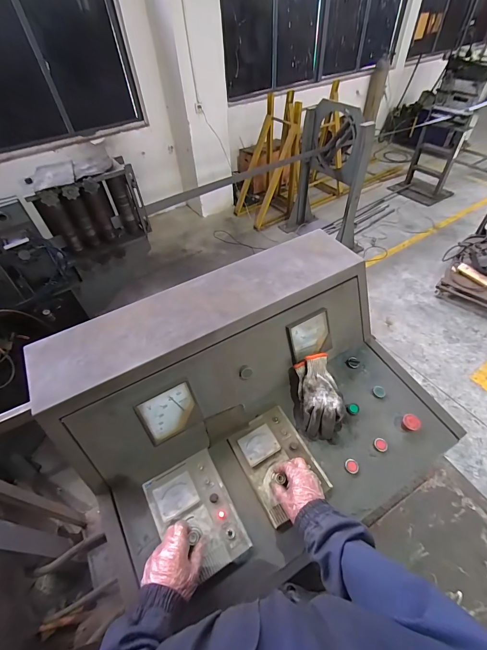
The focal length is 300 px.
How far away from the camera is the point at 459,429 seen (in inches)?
29.55

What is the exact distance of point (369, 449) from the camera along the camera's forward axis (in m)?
0.698

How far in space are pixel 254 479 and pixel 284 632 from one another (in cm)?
34.4

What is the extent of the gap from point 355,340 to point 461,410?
6.320 feet

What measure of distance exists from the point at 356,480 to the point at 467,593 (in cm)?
94.9

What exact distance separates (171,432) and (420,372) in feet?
8.321

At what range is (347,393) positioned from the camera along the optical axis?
777mm

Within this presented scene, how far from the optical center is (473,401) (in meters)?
2.284

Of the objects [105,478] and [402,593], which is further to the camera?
[105,478]

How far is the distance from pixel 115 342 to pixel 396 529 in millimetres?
1361

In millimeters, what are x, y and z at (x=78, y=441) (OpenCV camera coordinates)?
(-304, 213, 544)

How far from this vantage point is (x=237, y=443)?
67.3 centimetres

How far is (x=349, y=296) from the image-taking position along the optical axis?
794 mm

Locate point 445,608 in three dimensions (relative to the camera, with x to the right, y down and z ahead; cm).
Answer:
(21.7, 30.5, 31.9)

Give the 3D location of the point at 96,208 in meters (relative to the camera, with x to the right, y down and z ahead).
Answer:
(-1.169, -0.921, 2.354)

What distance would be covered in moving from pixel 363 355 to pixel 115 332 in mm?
654

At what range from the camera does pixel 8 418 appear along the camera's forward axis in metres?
0.668

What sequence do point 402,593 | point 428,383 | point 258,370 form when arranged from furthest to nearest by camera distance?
point 428,383
point 258,370
point 402,593

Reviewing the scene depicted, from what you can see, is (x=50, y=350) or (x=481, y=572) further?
(x=481, y=572)

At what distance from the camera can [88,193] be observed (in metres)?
2.122

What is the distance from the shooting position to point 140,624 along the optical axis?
1.353 feet

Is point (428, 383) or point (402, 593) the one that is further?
point (428, 383)

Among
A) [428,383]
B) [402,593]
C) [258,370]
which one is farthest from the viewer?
[428,383]
